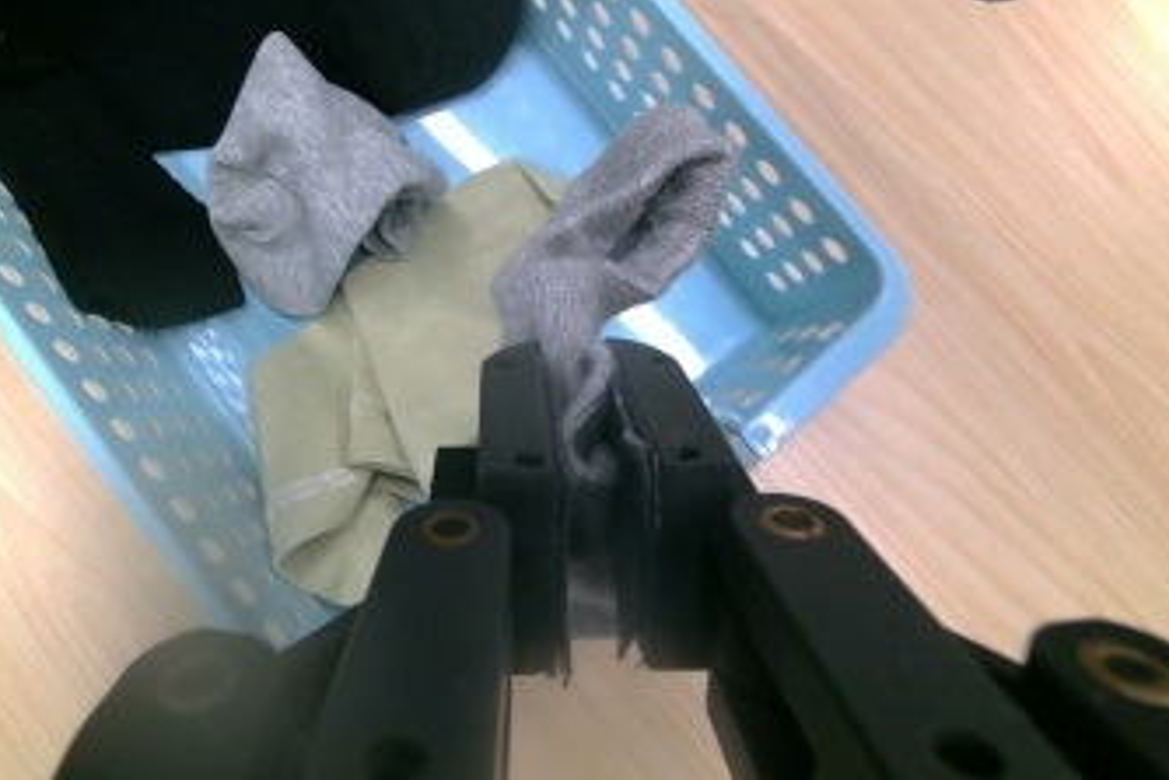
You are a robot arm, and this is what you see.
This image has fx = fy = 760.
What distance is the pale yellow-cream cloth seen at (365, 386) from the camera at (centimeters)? Around 28.0cm.
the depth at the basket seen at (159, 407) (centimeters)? Around 25.4cm.
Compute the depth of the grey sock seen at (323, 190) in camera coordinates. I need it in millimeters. Around 253mm.
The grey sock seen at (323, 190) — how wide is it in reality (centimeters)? Around 7.4cm.
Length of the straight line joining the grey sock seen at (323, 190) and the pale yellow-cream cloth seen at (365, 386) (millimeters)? Around 72mm.
